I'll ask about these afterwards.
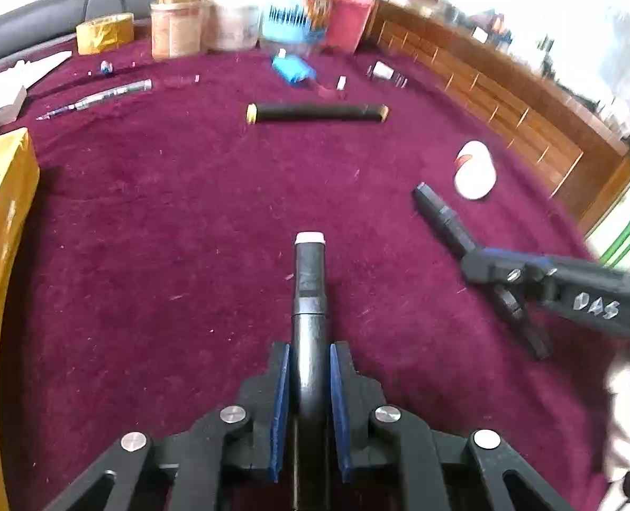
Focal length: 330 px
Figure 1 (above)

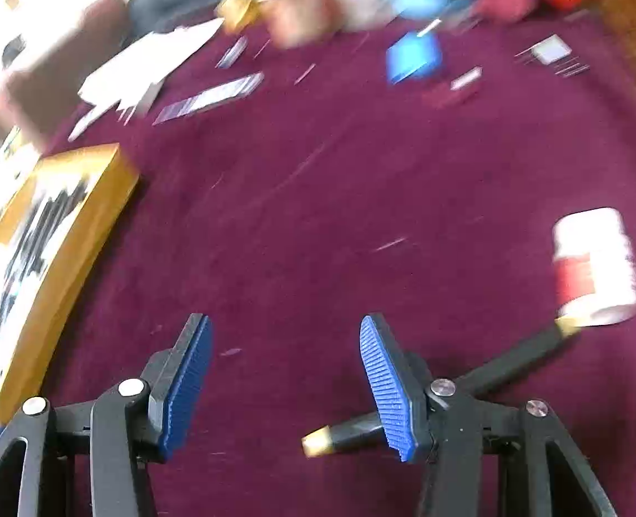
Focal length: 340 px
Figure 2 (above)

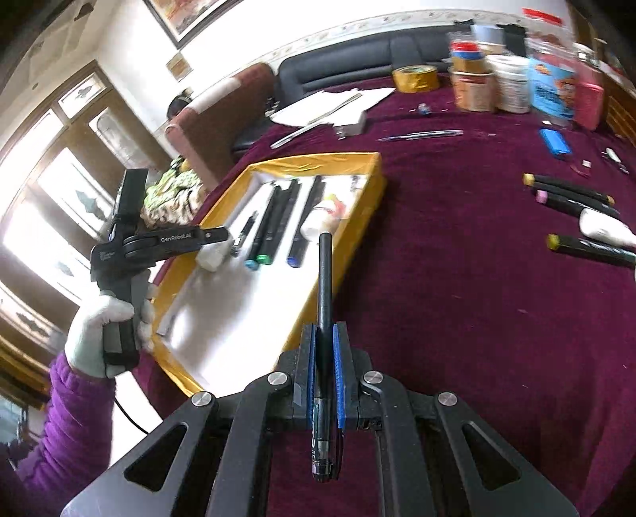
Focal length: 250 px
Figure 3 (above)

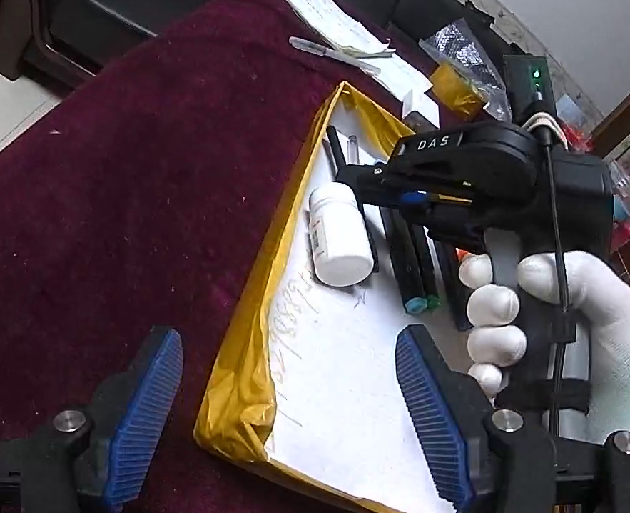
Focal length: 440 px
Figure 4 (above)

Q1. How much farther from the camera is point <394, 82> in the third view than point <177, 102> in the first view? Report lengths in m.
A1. 0.207 meters

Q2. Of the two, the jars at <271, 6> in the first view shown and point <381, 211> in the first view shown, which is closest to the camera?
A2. point <381, 211> in the first view shown

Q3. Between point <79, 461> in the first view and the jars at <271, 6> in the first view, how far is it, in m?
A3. 0.517 meters

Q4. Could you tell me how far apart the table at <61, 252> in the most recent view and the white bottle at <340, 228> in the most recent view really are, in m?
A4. 0.149 meters

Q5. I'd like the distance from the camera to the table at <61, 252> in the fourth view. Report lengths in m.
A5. 0.159 meters

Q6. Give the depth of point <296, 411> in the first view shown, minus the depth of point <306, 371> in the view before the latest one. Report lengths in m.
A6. 0.022 meters

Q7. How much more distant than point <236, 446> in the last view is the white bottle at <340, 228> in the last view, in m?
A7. 0.116 meters

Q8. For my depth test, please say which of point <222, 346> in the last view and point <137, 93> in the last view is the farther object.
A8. point <137, 93> in the last view

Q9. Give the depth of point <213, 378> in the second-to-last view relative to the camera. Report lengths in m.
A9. 0.221 meters

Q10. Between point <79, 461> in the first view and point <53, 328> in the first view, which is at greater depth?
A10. point <53, 328> in the first view

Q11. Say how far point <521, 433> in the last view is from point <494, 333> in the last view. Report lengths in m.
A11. 0.122 meters

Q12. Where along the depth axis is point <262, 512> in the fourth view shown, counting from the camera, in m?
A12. 0.152 meters

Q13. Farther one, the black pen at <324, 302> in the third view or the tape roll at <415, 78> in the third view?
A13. the tape roll

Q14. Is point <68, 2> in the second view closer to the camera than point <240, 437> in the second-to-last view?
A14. no

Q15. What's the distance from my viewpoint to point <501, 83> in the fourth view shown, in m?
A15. 1.433 meters

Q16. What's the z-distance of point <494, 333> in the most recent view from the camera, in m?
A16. 0.189 meters

